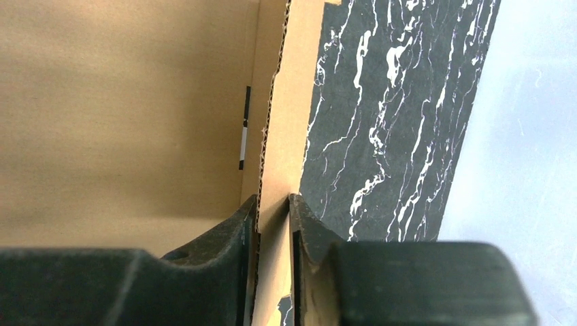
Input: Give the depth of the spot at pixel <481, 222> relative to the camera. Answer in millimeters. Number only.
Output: 471
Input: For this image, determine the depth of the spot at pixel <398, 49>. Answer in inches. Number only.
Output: 12.0
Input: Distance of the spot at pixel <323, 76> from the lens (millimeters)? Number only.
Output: 247
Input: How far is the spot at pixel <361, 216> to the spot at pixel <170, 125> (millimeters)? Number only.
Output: 230
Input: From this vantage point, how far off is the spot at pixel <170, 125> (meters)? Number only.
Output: 0.176
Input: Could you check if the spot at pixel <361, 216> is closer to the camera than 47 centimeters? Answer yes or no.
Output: Yes
